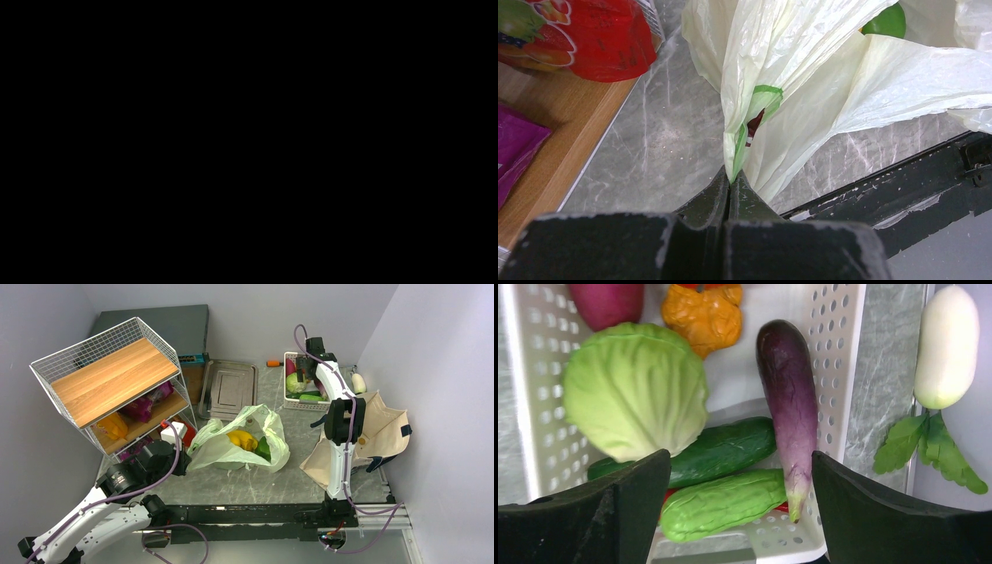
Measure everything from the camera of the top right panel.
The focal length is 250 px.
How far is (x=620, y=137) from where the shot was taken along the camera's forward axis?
1.008 ft

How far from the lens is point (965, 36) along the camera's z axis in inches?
9.56

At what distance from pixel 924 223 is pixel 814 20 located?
40.2 centimetres

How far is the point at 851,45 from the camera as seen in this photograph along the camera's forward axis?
0.185 metres

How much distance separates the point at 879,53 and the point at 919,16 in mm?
170

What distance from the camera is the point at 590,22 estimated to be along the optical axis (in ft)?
0.680

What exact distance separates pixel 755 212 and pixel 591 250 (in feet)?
0.185

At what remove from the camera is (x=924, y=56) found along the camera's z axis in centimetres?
18.0

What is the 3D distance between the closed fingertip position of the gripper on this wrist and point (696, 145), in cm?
18.5

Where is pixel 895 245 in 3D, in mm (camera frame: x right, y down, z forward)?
(227, 154, 372)

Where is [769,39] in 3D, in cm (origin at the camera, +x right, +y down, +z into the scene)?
(1.2, -4.8, 11.7)

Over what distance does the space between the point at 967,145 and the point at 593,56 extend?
54.2cm

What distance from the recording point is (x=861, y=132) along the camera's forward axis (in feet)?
1.225

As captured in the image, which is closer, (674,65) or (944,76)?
(944,76)

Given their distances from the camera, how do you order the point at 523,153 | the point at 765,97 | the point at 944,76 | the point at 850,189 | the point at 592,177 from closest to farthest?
the point at 765,97, the point at 944,76, the point at 523,153, the point at 592,177, the point at 850,189

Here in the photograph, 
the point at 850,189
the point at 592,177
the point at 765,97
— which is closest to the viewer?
the point at 765,97

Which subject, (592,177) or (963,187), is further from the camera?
(963,187)

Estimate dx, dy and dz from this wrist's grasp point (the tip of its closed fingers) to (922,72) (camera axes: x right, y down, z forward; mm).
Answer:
(134, -67, 29)

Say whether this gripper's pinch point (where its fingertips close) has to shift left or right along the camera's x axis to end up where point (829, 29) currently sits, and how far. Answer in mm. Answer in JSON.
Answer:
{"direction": "right", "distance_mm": 49}

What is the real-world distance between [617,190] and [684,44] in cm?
20.2

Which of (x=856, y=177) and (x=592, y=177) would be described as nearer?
(x=592, y=177)

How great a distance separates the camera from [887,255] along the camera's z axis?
369 mm

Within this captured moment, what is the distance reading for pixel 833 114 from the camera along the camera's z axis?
18.0 cm

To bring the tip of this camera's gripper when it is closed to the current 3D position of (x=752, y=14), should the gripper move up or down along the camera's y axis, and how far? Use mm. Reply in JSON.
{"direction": "up", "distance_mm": 76}

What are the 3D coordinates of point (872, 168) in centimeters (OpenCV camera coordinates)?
(19.1, 4.0, 37.4)

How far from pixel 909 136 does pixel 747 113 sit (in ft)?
1.216

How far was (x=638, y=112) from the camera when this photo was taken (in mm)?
313
